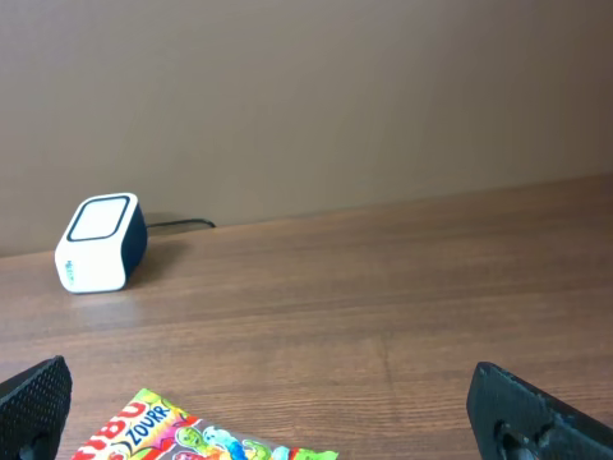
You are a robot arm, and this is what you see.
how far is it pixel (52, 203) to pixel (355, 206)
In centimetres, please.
They're about 46.6 centimetres apart.
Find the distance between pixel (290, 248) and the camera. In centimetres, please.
About 54.9 centimetres.
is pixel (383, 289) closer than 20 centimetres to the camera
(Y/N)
N
